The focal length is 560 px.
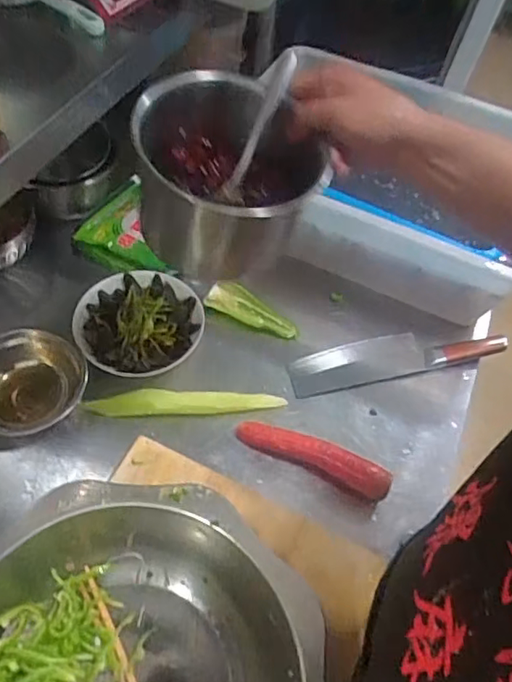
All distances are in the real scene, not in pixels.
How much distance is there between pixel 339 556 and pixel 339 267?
41.2 centimetres

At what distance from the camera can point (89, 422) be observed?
69.2 centimetres

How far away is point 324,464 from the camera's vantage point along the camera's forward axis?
67.6 cm

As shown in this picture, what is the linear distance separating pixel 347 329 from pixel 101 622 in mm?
551

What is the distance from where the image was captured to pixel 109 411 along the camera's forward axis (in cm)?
69.8

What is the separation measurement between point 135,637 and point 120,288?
1.473ft

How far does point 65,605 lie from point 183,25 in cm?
73.3

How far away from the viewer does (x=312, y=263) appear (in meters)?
0.83

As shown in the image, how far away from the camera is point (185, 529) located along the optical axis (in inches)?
20.93

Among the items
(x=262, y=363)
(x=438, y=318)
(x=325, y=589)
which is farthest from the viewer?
(x=438, y=318)

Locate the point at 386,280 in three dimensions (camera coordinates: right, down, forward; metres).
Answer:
(0.194, -0.090, 0.840)

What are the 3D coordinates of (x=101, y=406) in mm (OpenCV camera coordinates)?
(-194, 83, 695)

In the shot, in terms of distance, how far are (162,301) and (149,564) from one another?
1.095 feet

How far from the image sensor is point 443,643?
272mm

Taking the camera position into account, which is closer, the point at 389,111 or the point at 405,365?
the point at 389,111

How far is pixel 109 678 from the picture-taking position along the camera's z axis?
504 millimetres

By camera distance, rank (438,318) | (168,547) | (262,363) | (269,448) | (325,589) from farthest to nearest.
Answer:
(438,318) → (262,363) → (269,448) → (325,589) → (168,547)

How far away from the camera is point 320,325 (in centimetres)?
89.4

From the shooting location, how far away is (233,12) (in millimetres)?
730

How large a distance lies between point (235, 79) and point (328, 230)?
0.33 meters

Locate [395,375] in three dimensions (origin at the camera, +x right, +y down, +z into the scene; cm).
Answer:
(19.3, 4.8, 78.2)

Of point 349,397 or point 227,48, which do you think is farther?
point 227,48

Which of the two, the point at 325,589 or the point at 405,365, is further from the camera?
the point at 405,365
